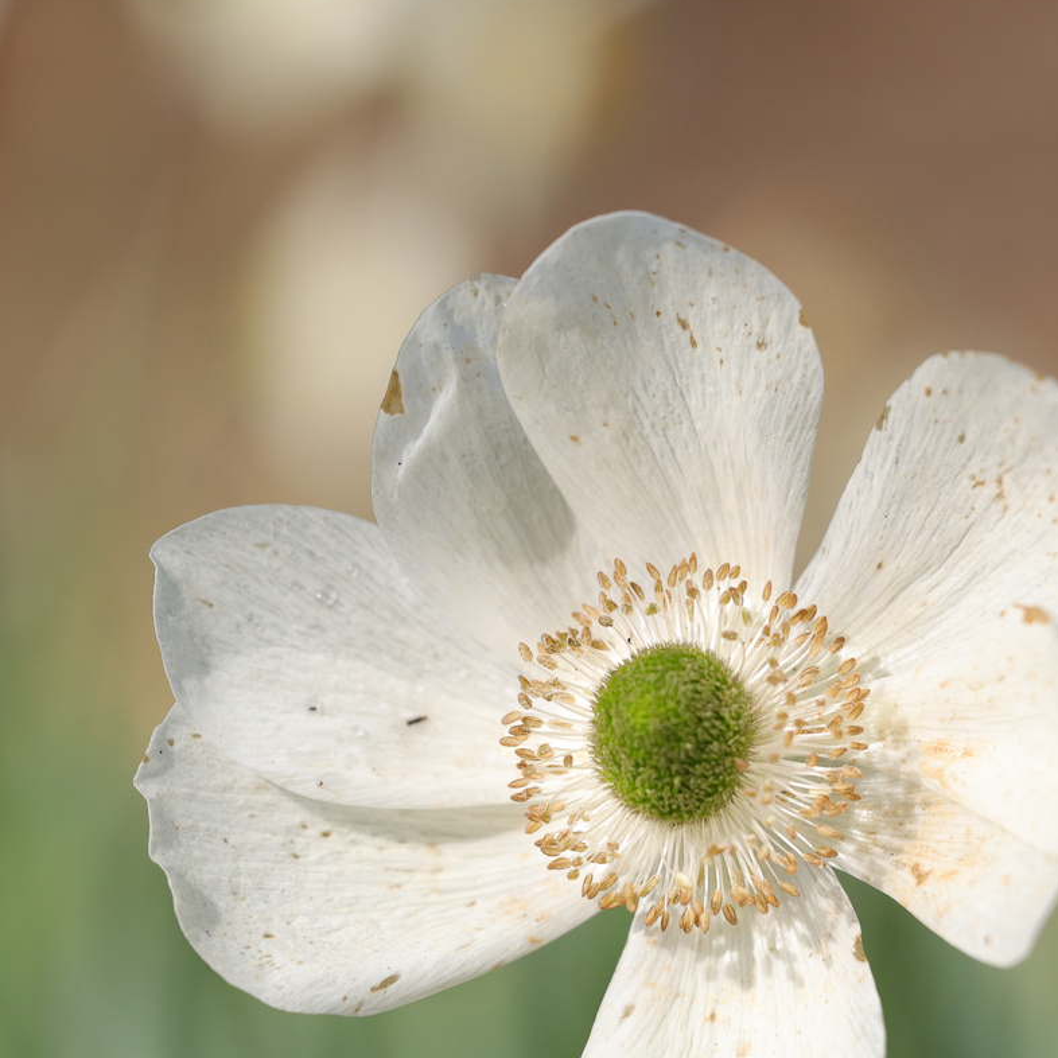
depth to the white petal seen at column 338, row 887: 0.170 m
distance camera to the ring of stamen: 0.171 m
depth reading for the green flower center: 0.168 m
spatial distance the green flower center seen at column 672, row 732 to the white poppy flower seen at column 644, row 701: 0.003 m
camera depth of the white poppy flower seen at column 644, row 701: 0.167 m
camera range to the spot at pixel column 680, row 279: 0.159 m
